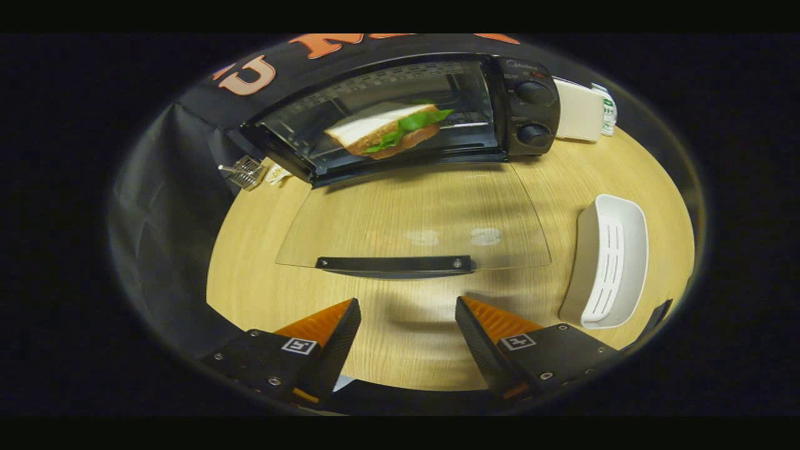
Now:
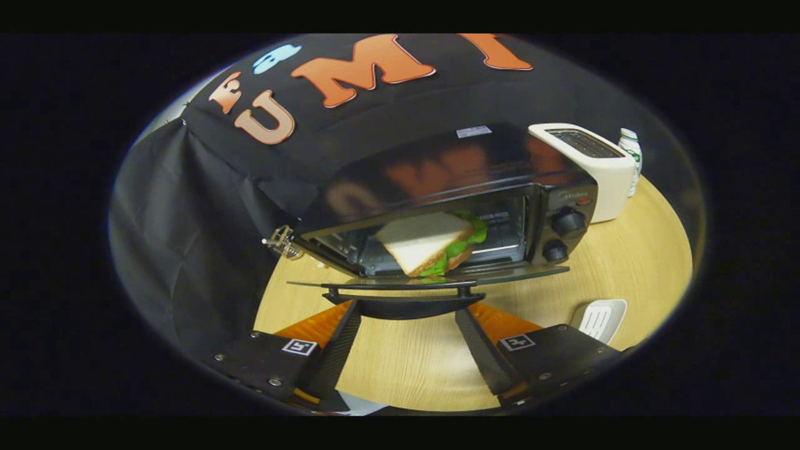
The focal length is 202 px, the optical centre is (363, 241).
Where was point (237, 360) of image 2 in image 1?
on the gripper
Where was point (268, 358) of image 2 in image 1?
on the gripper
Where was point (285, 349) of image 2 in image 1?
on the gripper
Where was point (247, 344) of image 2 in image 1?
on the gripper
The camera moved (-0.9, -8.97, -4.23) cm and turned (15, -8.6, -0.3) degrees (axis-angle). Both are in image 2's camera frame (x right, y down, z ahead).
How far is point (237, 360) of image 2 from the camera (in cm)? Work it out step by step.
Same point in image 1: it moves with the camera, so can't triangulate
Estimated depth ≈ 5.5 cm
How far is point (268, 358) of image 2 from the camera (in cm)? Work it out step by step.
Same point in image 1: it moves with the camera, so can't triangulate
Estimated depth ≈ 6.3 cm
